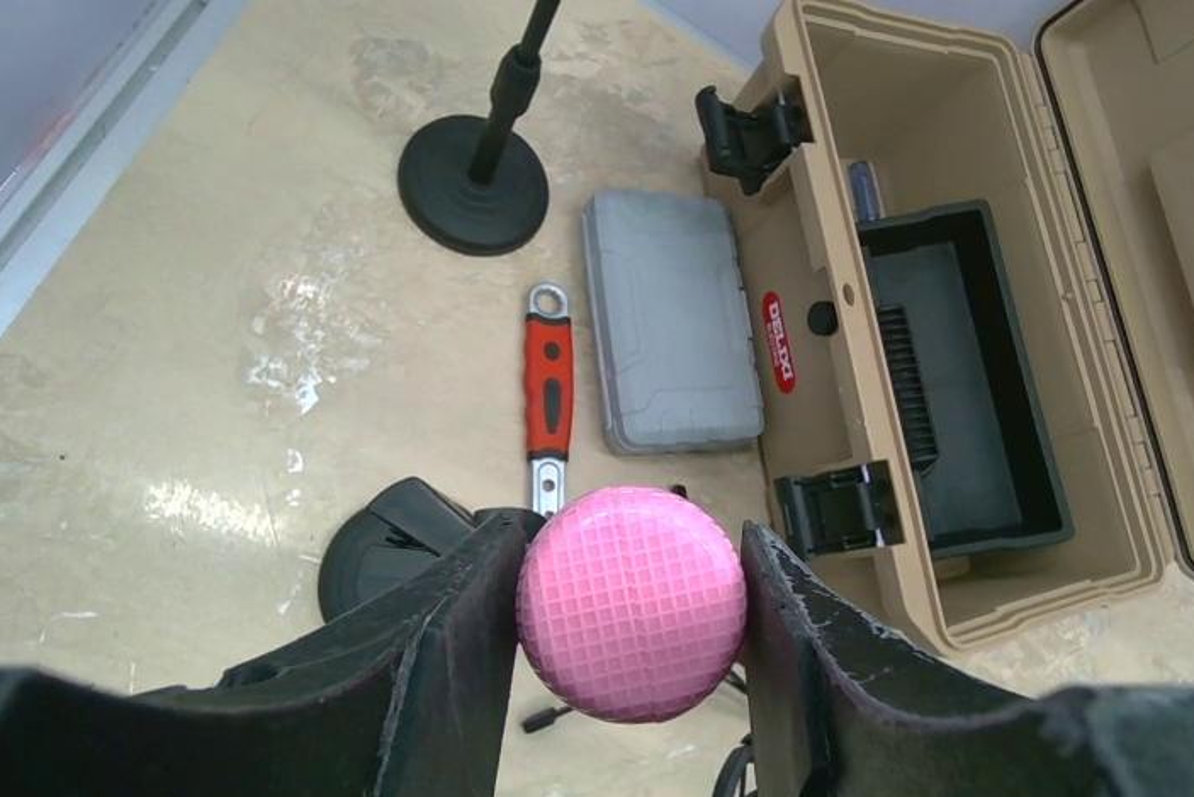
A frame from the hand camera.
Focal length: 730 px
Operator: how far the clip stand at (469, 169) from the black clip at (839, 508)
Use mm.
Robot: ~349 mm
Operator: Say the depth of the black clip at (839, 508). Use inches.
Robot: ~18.0 in
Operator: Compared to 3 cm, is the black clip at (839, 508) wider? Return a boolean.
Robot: true
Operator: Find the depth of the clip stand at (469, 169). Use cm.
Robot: ~52.1 cm
